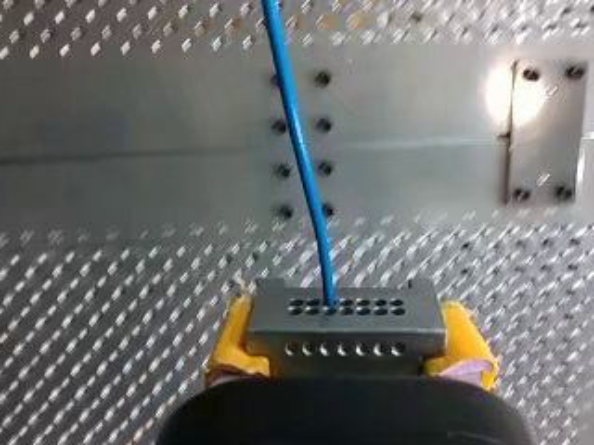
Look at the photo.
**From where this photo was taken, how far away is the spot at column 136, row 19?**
Maybe 378 mm.

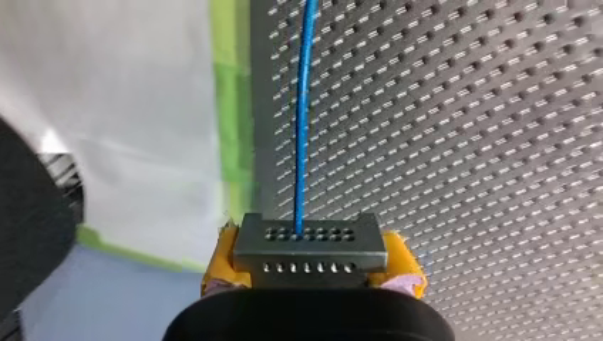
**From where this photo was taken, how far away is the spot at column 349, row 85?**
Maybe 390 mm.

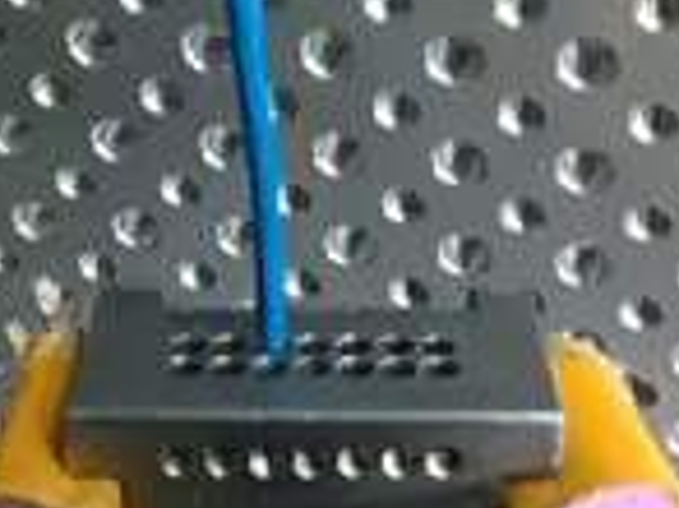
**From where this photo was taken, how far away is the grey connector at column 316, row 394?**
Maybe 116 mm.

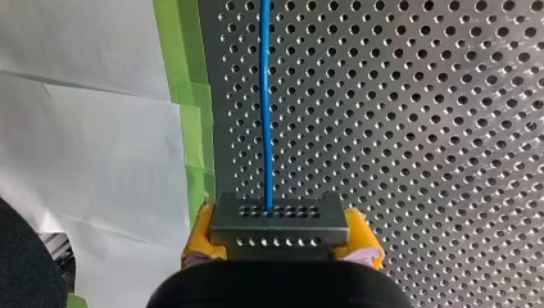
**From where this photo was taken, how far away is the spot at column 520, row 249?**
Maybe 405 mm.

